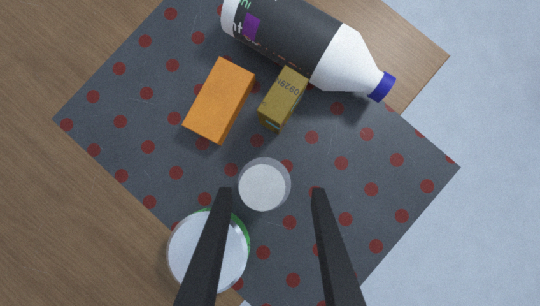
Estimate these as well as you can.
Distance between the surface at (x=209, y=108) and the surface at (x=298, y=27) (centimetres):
12.3 cm
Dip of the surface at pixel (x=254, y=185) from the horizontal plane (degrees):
0 deg
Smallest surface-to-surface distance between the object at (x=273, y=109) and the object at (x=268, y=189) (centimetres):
3.2 cm
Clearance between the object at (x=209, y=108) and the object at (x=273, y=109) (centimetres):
2.8 cm
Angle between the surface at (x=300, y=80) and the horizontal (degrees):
0 deg
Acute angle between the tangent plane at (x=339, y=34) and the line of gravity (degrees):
76 deg
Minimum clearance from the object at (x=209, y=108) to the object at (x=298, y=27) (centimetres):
2.3 cm
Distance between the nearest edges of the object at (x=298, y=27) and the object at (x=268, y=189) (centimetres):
9.3 cm
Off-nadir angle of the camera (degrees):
4 deg
